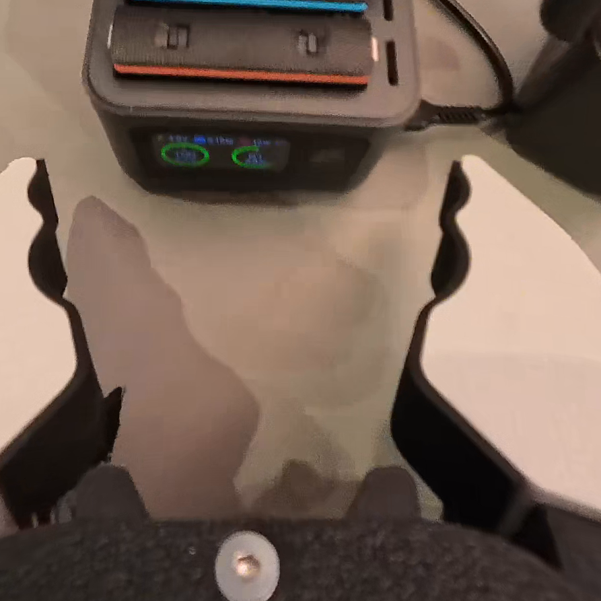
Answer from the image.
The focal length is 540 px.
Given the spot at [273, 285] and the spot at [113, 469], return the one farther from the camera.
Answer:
spot at [273, 285]
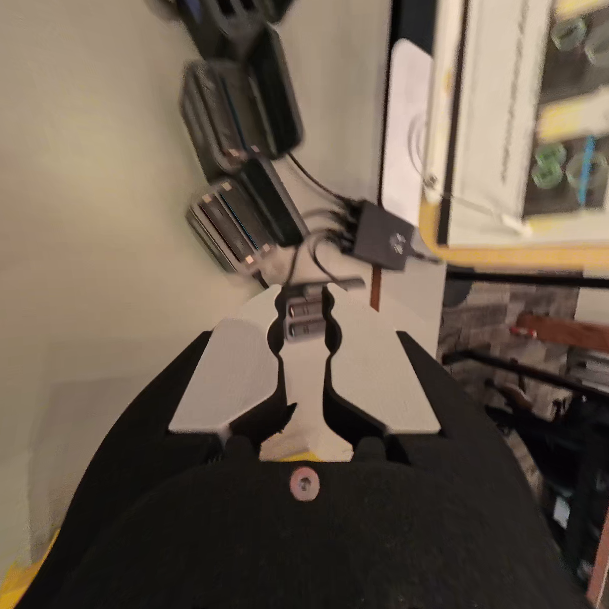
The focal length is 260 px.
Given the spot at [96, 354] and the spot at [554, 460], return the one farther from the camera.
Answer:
spot at [554, 460]
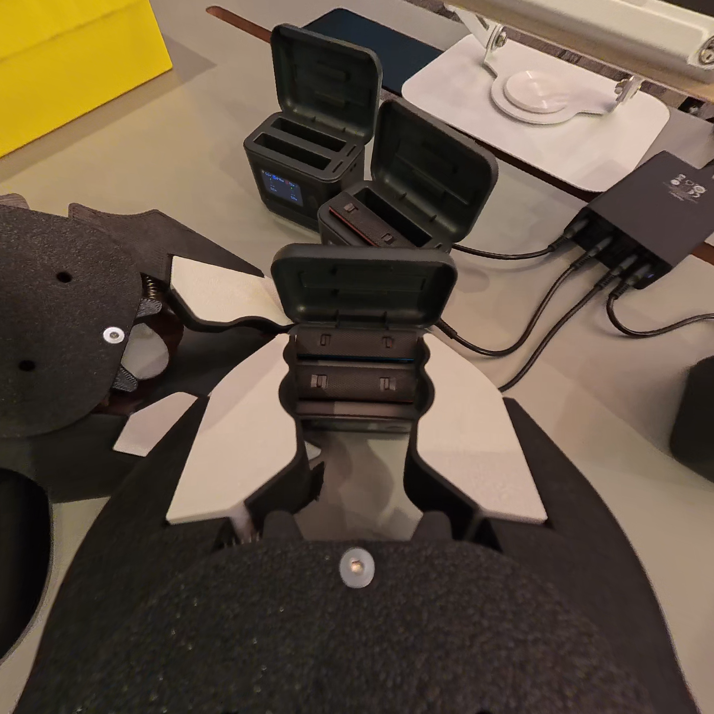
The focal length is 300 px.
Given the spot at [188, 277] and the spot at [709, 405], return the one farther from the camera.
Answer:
spot at [709, 405]
